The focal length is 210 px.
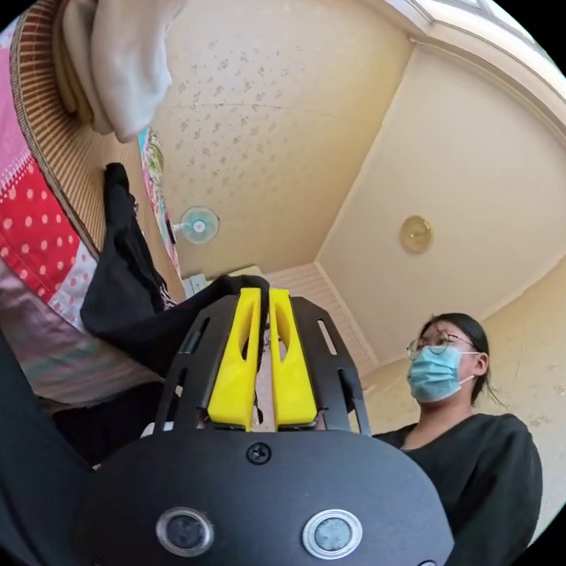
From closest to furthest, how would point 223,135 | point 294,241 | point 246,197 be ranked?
point 223,135 → point 246,197 → point 294,241

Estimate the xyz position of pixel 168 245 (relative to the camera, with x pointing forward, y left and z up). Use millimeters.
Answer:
(1464, 900, 303)

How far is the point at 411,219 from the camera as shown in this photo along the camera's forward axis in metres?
2.311

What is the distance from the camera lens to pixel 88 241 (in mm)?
197

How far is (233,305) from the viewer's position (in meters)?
0.103

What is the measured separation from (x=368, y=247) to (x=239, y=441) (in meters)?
3.324

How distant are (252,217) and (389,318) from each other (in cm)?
250.1

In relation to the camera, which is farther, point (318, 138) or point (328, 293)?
point (328, 293)

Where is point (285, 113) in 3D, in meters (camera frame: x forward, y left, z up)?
(1.634, -0.056, 1.656)

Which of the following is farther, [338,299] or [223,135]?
[338,299]

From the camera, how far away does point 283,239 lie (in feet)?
10.598

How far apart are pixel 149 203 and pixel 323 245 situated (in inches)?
131.82

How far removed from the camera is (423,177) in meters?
1.960

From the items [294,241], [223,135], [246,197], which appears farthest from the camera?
[294,241]

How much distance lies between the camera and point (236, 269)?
3.225 meters

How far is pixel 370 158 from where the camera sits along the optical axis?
8.162 feet

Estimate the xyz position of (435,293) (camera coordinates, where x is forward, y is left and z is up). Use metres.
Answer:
(2.234, -1.939, -0.107)

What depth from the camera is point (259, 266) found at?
354.6 cm

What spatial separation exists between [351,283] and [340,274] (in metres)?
0.285

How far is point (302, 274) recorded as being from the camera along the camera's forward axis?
401.1 cm

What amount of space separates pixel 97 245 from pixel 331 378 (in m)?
0.345

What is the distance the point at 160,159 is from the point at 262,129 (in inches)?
39.77

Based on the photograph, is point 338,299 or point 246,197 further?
point 338,299
